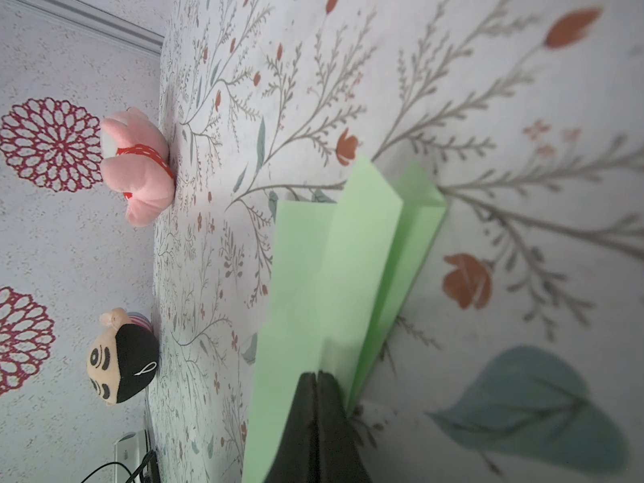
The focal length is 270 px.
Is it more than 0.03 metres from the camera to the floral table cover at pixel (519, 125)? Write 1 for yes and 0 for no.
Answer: 1
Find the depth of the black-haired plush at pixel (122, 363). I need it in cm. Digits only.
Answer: 42.5
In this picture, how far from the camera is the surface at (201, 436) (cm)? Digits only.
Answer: 24.2
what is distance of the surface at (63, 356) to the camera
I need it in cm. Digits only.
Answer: 55.8
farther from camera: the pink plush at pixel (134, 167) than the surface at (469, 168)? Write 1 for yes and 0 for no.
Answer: 1
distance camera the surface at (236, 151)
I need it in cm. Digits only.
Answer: 18.0
